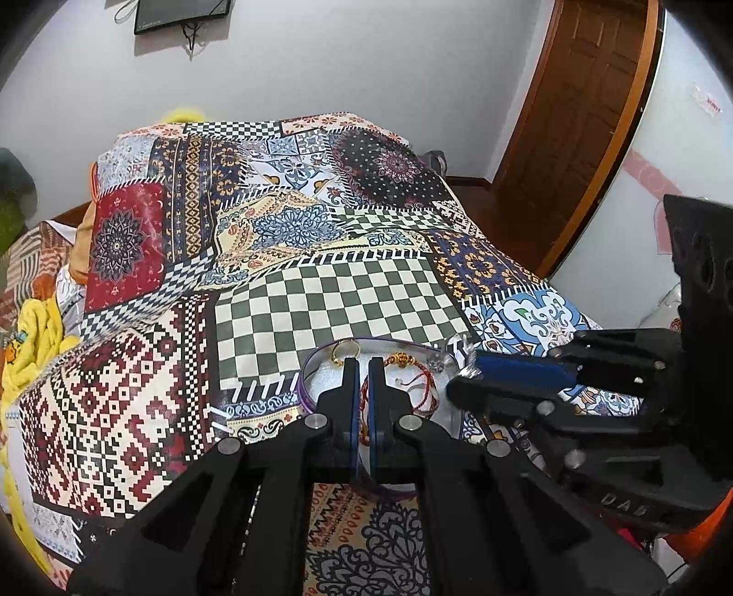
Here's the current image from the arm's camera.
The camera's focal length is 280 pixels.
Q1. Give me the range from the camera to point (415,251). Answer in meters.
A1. 0.289 m

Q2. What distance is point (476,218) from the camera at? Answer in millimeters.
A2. 1680 mm

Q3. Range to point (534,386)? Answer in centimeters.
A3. 11.6 cm

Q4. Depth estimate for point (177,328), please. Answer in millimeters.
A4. 178 mm

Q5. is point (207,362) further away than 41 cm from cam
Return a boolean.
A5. false

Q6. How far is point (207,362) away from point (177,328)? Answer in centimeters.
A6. 4.0 cm

